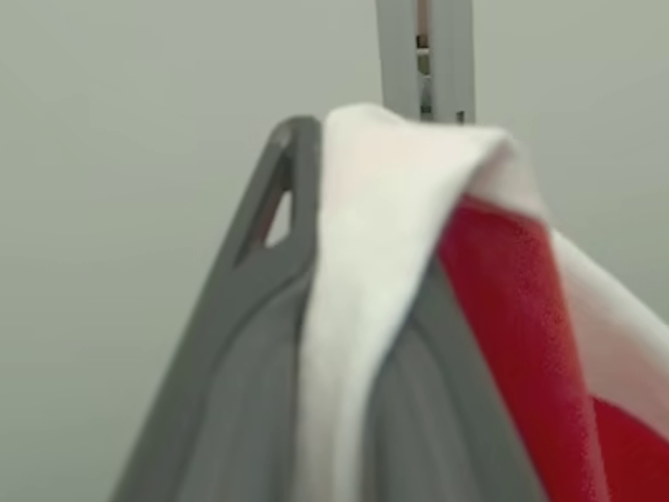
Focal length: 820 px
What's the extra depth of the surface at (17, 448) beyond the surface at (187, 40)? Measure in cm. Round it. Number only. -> 14
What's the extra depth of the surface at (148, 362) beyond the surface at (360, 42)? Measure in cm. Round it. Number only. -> 10
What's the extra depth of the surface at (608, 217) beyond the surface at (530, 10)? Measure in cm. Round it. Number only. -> 10
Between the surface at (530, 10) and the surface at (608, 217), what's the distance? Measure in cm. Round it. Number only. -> 21
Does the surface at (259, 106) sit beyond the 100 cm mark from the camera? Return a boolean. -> false
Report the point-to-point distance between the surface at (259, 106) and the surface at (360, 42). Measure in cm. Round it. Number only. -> 10
